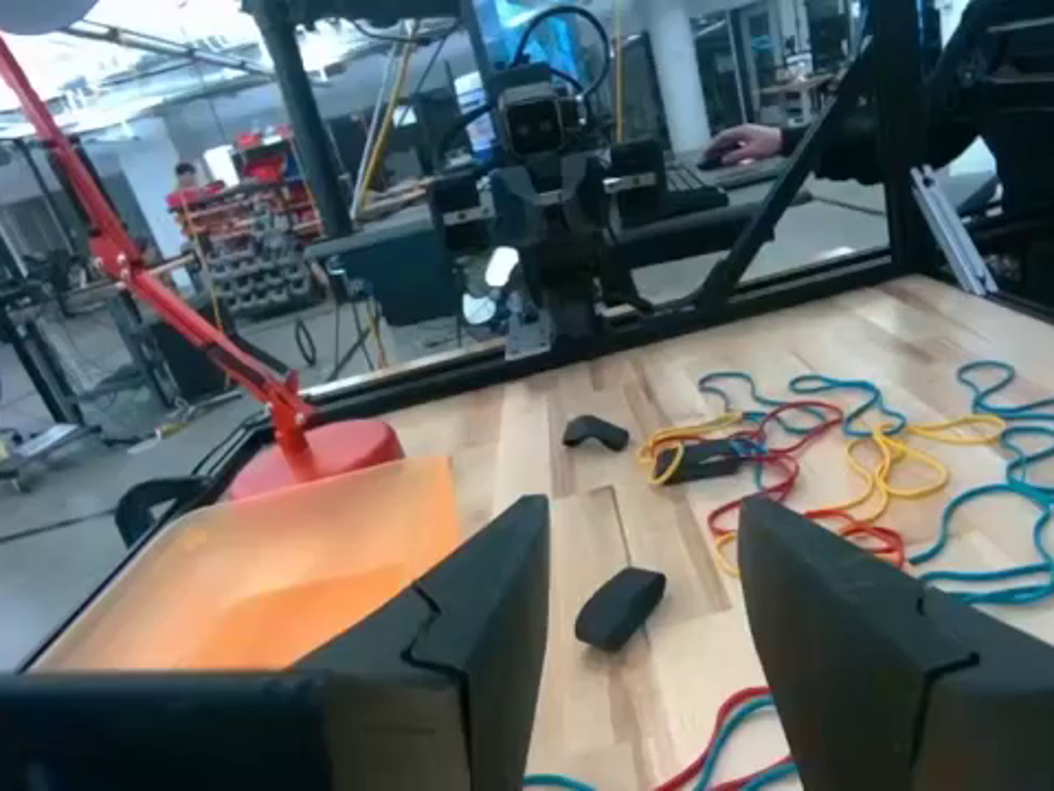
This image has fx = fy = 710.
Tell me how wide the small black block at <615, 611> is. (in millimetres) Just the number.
24
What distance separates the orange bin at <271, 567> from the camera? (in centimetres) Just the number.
39.4
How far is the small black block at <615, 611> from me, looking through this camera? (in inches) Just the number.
11.8
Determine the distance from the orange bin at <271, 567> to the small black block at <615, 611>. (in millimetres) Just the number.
210
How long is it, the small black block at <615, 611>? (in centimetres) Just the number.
4.3
